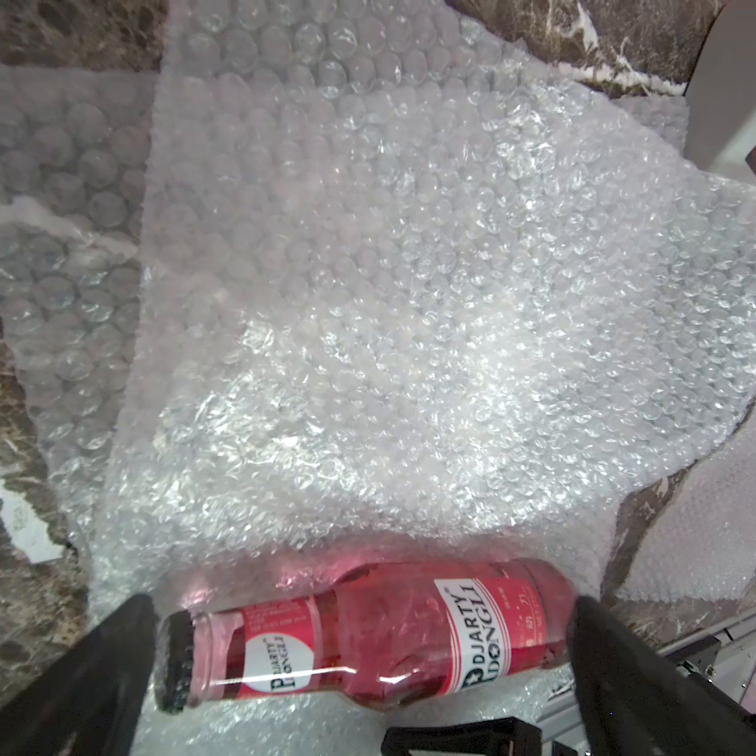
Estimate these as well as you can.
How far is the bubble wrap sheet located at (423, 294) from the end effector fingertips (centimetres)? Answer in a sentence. It measures 12.6 cm.
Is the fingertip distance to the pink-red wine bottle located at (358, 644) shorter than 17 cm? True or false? True
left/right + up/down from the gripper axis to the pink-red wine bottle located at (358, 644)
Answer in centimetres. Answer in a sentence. Go 0.1 cm left and 7.1 cm down.
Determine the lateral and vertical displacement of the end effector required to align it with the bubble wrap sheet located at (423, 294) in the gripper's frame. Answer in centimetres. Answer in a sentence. Move the gripper 2.8 cm right and 3.5 cm up.
